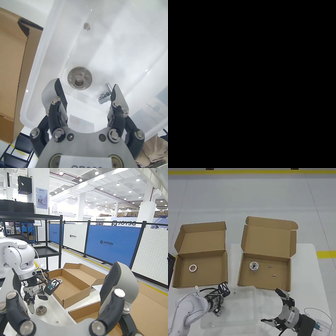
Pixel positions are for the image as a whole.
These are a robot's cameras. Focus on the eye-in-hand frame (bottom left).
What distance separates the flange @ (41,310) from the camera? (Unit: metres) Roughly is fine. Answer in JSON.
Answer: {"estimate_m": 0.40}
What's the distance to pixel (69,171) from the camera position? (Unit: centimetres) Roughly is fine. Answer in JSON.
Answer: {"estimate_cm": 365}
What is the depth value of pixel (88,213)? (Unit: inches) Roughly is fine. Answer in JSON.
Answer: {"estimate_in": 237}
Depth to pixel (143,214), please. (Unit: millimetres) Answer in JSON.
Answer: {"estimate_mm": 3438}
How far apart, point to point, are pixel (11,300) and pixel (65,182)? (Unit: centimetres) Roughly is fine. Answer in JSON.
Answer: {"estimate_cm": 547}
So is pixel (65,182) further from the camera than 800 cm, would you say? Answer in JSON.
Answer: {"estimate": false}
